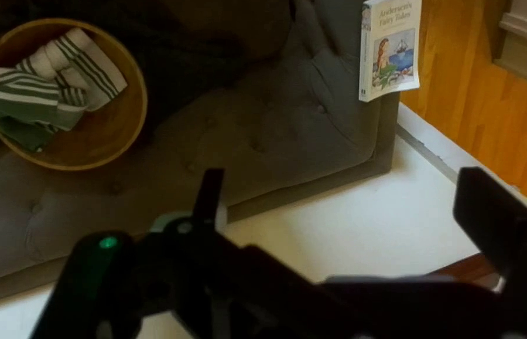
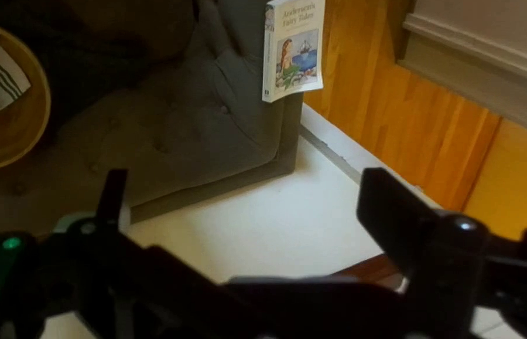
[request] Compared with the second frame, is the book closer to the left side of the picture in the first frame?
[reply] no
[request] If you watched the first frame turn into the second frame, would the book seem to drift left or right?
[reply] left
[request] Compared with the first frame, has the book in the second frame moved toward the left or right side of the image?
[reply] left
